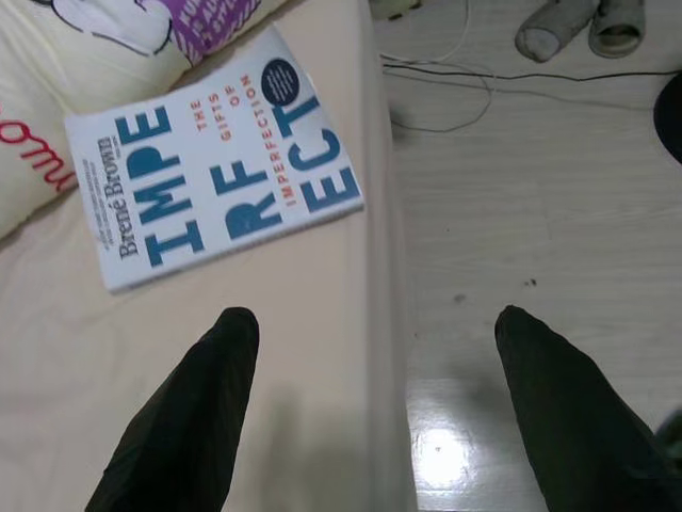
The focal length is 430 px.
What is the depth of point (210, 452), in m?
0.070
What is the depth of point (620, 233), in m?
0.801
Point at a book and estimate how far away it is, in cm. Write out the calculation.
Position in the image: (226, 164)
Edge pixels: (82, 196), (326, 115)
Size in the image = √((326 − 82)² + (196 − 115)²) = 257 px
Physical size ≈ 20.0 cm
Distance from the camera = focal length × physical size ÷ size in the image = 430 × 20.0 ÷ 257 = 33.5 cm
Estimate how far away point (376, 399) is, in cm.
28.9
